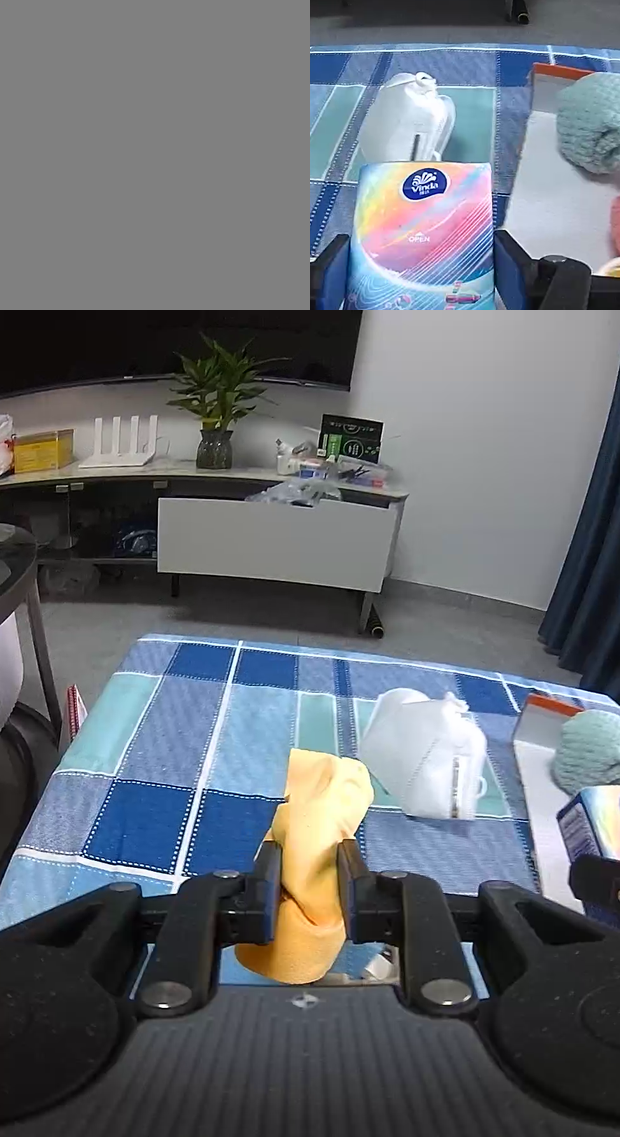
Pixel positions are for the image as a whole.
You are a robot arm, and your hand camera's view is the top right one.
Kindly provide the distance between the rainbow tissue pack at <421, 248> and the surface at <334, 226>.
Looks like 18.2 cm.
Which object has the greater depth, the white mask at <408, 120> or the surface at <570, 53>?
The surface at <570, 53>.
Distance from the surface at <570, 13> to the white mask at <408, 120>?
Best guess: 129.1 cm.
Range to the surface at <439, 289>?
I'd estimate 12.2 cm.
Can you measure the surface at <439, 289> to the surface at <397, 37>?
Roughly 125.7 cm in a straight line.
